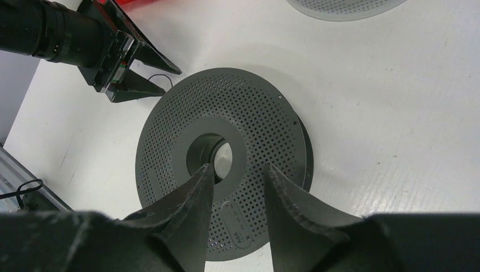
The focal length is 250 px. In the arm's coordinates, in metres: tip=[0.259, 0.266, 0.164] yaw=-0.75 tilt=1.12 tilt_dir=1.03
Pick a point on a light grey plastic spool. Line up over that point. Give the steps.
Light grey plastic spool: at (337, 11)
Where the gripper would land: (290, 176)
Offset right in the picture ≈ 0.066 m
Offset up in the picture ≈ 0.193 m
Picture right, in the arm's axes = (cos(yaw), sin(yaw)) = (cos(-0.75), sin(-0.75)) = (0.732, -0.682)
Picture up, in the arm's axes = (-sin(yaw), cos(yaw)) = (0.682, 0.732)
Move = offset right × picture right + offset up × picture up = 0.066 × (0.732, -0.682) + 0.193 × (0.682, 0.732) = (0.180, 0.096) m
Target = tip + move = (0.259, 0.266) + (0.180, 0.096) = (0.439, 0.362) m
Distance to move = √(0.180² + 0.096²) = 0.204 m
Lined up already (within 0.02 m)? 0.204 ≥ 0.02, so no
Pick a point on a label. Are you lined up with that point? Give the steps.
Label: at (230, 212)
Where the gripper would land: (290, 176)
Offset right in the picture ≈ -0.043 m
Offset up in the picture ≈ -0.035 m
Picture right, in the arm's axes = (cos(yaw), sin(yaw)) = (cos(-0.75), sin(-0.75)) = (0.732, -0.682)
Picture up, in the arm's axes = (-sin(yaw), cos(yaw)) = (0.682, 0.732)
Move = offset right × picture right + offset up × picture up = -0.043 × (0.732, -0.682) + (-0.035) × (0.682, 0.732) = (-0.055, 0.004) m
Target = tip + move = (0.259, 0.266) + (-0.055, 0.004) = (0.204, 0.270) m
Distance to move = √((-0.055)² + 0.004²) = 0.055 m
Lined up (within 0.02 m)? 0.055 ≥ 0.02, so no
